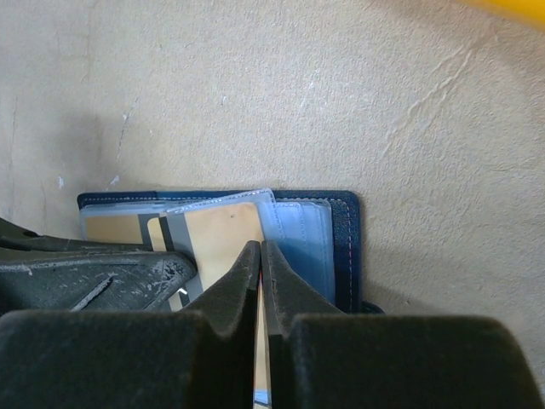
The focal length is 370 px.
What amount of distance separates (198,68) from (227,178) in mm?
48

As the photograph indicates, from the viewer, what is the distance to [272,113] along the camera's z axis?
14.5 centimetres

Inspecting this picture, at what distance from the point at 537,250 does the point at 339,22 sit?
0.310ft

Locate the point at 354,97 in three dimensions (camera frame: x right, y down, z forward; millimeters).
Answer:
(28, -36, 127)

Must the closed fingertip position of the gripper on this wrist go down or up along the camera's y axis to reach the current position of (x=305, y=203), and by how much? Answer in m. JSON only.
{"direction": "up", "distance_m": 0.018}

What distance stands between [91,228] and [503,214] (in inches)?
7.42

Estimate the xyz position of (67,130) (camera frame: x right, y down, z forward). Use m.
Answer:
(-0.120, -0.043, 0.214)

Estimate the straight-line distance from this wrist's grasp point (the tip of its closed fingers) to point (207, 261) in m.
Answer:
0.030

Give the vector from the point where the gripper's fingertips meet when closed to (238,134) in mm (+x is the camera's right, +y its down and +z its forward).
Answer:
(-10, -47, 5)

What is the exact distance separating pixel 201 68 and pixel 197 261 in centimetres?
8.4

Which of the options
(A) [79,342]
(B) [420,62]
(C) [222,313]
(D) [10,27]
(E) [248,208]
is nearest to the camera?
(A) [79,342]

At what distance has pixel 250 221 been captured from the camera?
15.3 cm

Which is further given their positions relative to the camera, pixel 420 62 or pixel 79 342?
pixel 420 62

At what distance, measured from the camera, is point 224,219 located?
15.8 centimetres

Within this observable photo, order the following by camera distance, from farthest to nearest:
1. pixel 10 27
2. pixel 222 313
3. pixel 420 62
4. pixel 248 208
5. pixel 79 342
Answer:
pixel 10 27, pixel 248 208, pixel 420 62, pixel 222 313, pixel 79 342

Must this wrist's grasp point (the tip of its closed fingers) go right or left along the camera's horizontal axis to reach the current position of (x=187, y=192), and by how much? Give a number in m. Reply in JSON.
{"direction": "left", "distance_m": 0.036}

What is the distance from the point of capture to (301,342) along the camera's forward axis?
0.033 meters

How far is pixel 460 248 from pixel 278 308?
0.073 m

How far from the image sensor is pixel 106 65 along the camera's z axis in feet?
0.609

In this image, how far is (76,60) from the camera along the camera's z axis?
0.197 metres

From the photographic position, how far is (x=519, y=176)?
0.108 m

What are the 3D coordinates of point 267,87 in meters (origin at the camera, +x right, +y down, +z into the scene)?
(-0.002, -0.045, 0.143)

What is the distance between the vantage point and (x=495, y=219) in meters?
0.114

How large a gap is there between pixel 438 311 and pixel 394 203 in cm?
4.1

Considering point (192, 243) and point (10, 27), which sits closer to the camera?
point (192, 243)

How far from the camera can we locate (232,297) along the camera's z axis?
0.087 m
